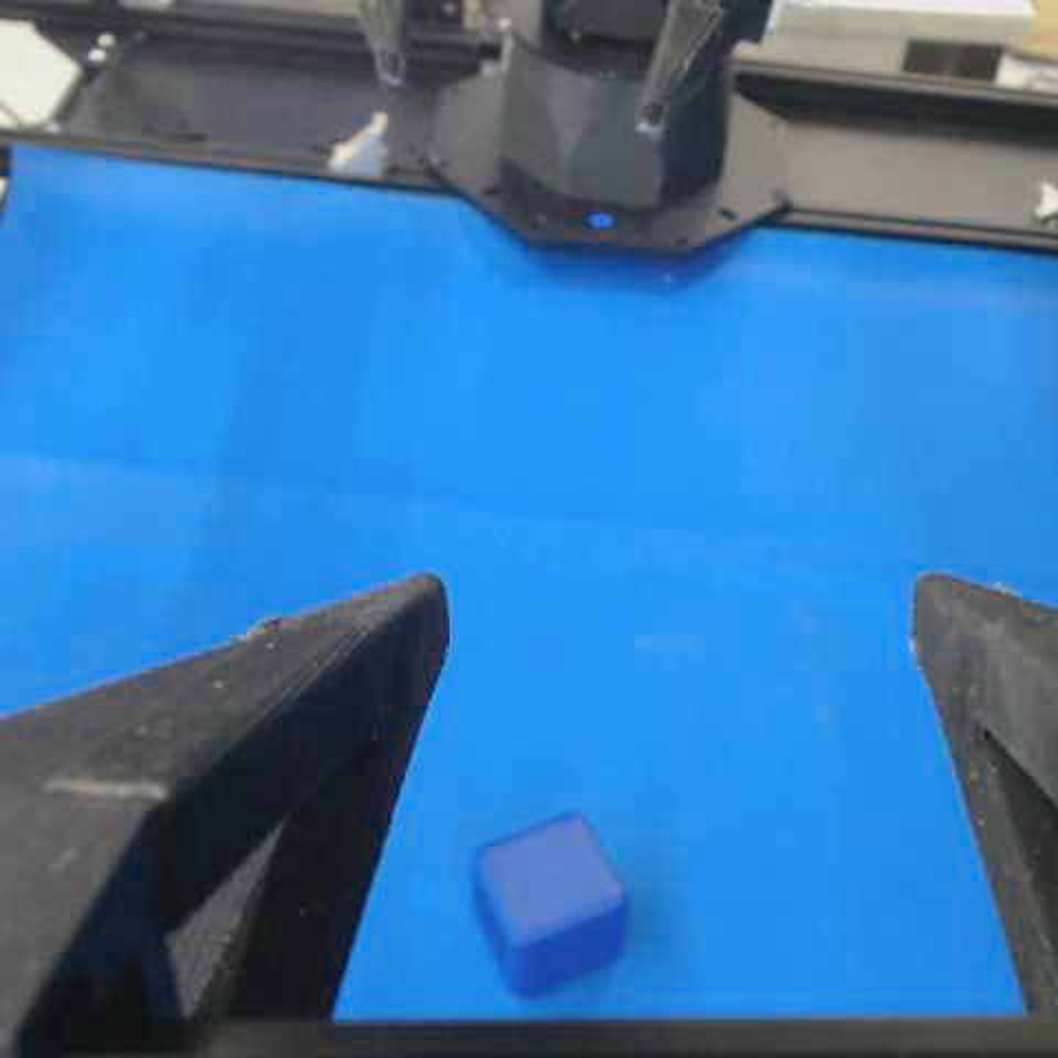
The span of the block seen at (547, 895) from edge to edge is 4.5 centimeters.
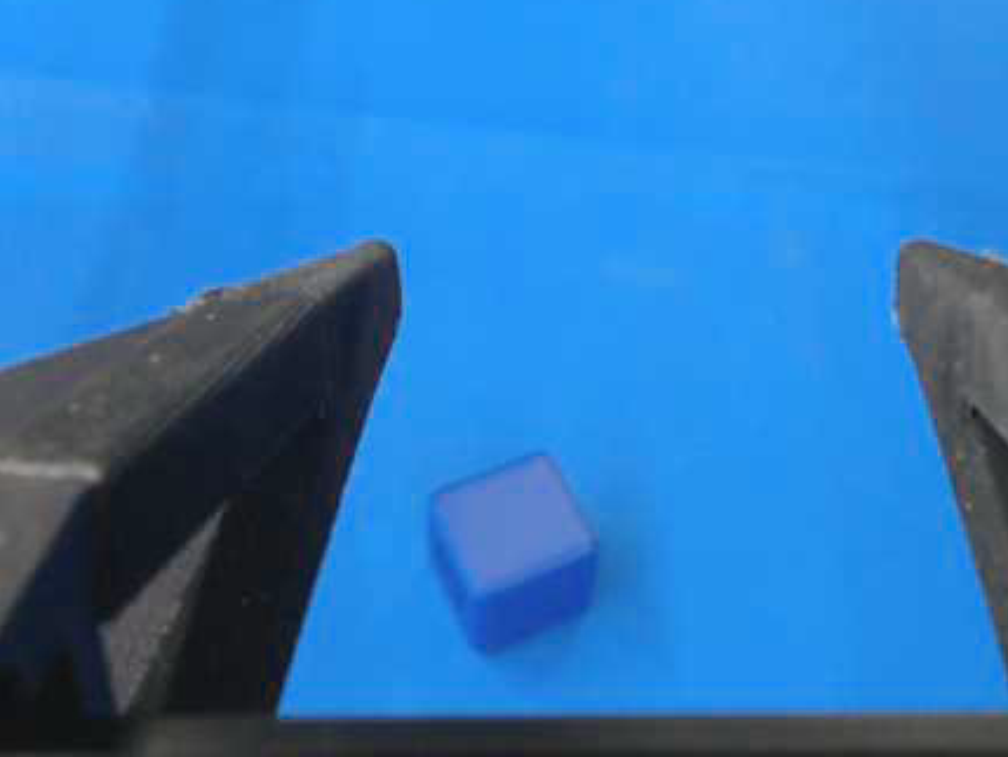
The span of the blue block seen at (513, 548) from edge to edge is 4.7 centimeters.
